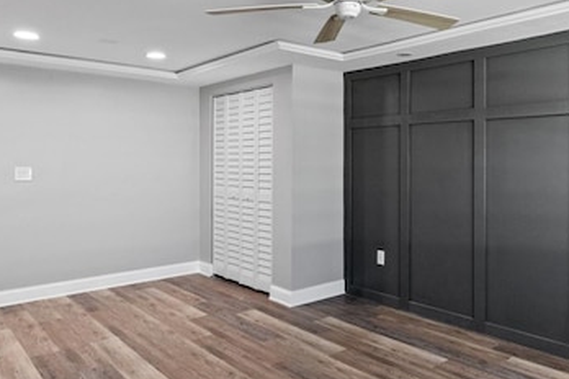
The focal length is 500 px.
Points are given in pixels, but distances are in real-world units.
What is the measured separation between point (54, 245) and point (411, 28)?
4181 mm

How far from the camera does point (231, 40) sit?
4.17 m

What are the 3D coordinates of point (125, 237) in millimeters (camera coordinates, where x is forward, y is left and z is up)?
(6000, 1714, -523)

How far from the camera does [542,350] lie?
3498 millimetres

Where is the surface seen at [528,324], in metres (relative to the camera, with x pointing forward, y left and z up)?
(3.60, -1.85, -1.02)

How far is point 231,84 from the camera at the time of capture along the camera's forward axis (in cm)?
578

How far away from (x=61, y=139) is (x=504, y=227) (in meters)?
4.43

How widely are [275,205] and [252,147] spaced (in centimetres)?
76

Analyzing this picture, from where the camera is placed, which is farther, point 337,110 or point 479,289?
point 337,110

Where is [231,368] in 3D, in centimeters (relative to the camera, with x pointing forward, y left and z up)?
(355, 33, -120)

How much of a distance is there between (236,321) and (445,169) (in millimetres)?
2243

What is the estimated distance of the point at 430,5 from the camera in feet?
9.83

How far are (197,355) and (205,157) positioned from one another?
3031mm

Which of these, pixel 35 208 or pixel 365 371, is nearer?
pixel 365 371

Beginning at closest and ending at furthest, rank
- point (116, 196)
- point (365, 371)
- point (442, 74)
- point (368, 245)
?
point (365, 371)
point (442, 74)
point (368, 245)
point (116, 196)

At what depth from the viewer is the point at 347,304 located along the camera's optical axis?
488cm

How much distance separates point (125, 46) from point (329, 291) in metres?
2.95

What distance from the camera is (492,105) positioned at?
3.78m

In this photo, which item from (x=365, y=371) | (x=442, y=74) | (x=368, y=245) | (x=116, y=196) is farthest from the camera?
(x=116, y=196)

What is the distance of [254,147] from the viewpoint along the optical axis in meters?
5.47

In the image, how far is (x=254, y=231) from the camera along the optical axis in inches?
216

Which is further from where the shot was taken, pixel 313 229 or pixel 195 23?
pixel 313 229

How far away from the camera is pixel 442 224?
4252 mm
